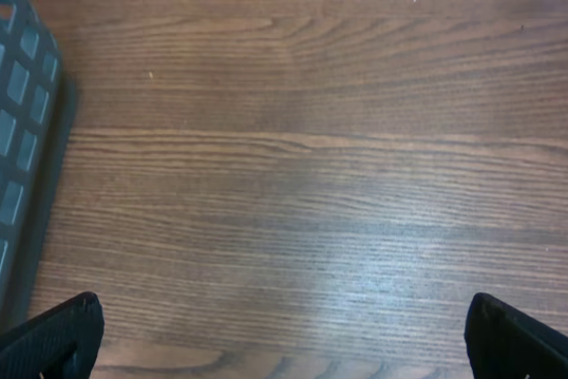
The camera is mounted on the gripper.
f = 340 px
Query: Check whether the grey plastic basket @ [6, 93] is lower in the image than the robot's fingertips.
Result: No.
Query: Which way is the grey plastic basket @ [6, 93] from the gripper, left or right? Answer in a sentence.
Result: In the photo, the grey plastic basket @ [6, 93] is found to the left of the gripper.
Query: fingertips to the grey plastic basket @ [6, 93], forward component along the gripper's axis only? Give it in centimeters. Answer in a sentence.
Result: The gripper's remaining advance to be level with the grey plastic basket @ [6, 93] is 13.6cm.
